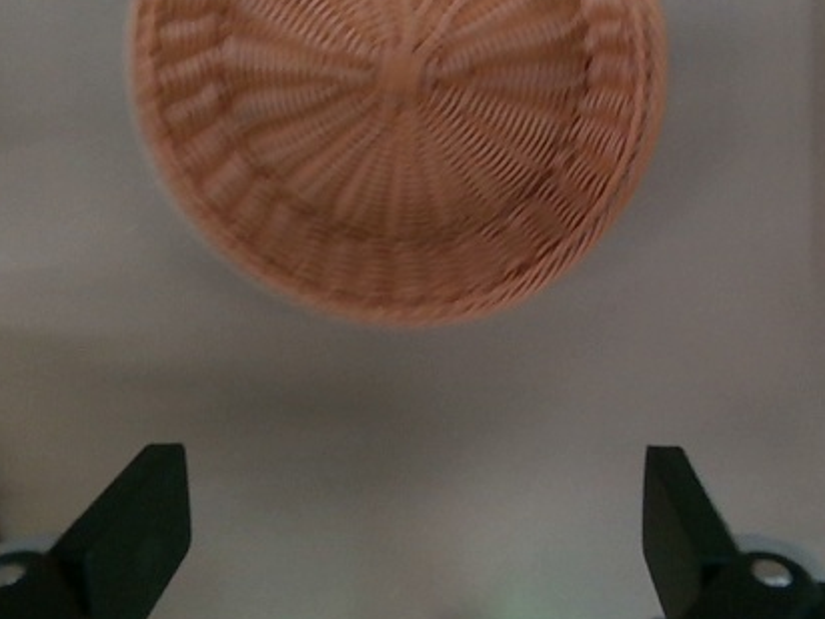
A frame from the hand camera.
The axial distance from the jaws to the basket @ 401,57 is 12.4 inches.
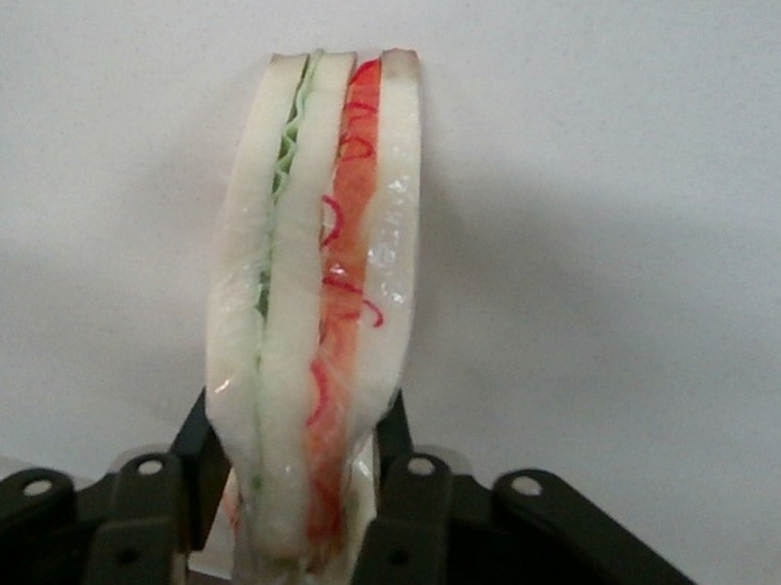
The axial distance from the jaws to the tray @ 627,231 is 1.7 inches.
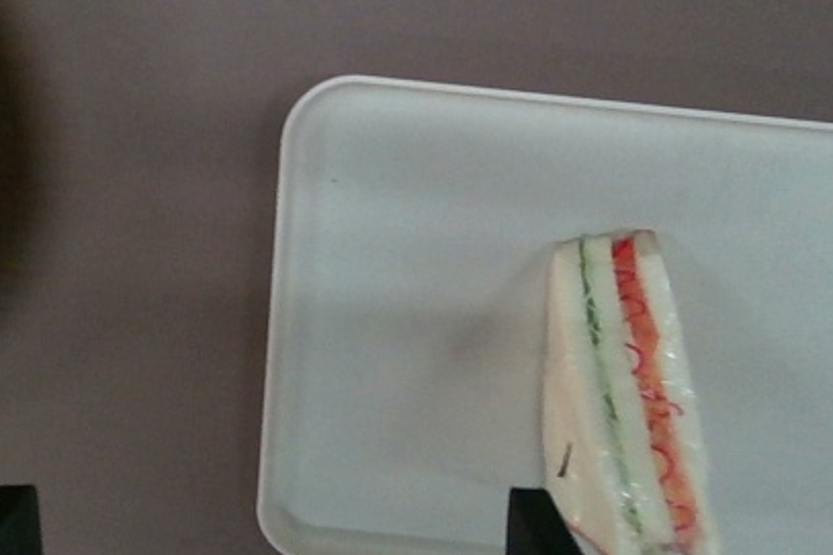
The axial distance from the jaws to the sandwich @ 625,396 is 6.5 inches.
